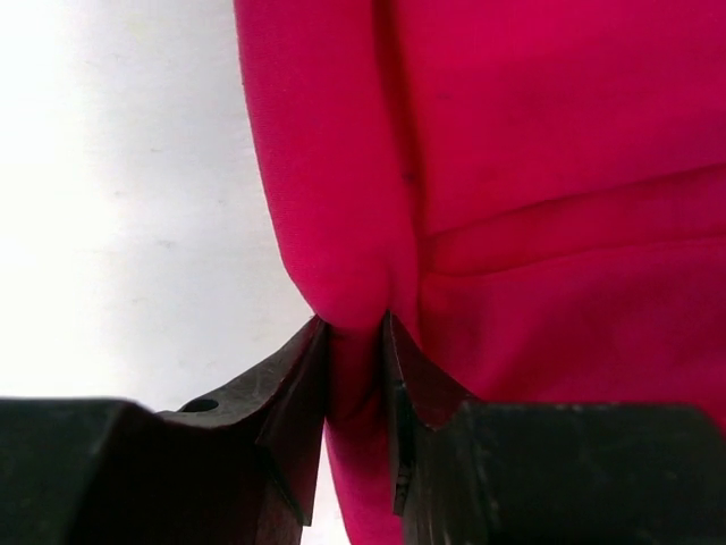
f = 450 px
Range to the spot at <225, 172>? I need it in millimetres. Roughly 169 mm.
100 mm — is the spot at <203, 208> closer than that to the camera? no
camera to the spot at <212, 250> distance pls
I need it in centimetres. Estimated at 18.1 cm.
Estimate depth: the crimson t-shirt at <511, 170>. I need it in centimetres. Looks like 12.8 cm.
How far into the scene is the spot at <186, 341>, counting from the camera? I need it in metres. I'd say 0.198 m.
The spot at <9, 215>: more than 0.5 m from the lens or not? no
